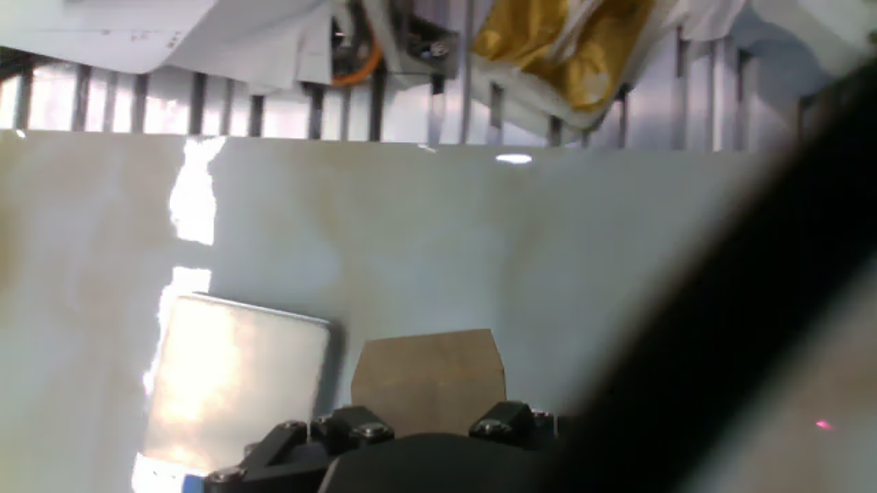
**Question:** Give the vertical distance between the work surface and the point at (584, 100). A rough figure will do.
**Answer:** 1 inch.

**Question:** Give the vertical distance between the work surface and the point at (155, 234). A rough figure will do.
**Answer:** 0 inches.

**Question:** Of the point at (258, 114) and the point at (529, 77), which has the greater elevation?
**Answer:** The point at (529, 77).

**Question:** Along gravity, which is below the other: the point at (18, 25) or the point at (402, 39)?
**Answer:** The point at (18, 25).

